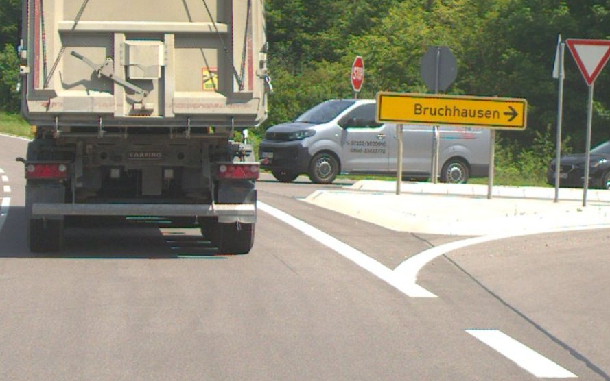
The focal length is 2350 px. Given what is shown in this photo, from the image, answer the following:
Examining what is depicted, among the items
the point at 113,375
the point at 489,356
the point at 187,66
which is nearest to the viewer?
the point at 113,375

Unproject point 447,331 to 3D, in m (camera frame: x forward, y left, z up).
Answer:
(16.72, -1.01, -0.99)

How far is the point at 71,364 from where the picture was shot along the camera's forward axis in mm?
14032

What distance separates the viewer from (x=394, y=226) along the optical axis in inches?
1209

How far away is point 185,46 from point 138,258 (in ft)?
7.41

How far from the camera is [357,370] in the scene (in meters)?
14.1

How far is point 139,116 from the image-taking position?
23528mm

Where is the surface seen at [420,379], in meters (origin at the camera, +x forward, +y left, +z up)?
(13.51, -0.66, -1.07)

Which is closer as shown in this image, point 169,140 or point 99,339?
point 99,339

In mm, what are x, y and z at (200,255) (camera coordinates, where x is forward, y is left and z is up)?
(24823, 1109, -689)

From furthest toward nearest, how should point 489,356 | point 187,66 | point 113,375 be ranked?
1. point 187,66
2. point 489,356
3. point 113,375

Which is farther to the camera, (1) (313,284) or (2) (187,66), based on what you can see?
(2) (187,66)

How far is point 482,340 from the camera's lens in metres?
16.1

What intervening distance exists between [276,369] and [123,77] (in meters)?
9.93

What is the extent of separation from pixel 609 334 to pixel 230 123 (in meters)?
7.65

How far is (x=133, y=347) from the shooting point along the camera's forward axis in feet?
49.8

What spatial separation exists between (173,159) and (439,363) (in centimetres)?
1032

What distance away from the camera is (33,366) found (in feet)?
45.8

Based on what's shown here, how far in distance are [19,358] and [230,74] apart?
9.65 metres

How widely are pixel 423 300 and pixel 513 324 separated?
2239mm

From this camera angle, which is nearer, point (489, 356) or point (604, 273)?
point (489, 356)

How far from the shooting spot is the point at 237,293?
65.3 feet

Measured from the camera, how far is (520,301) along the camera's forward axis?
19.5 meters
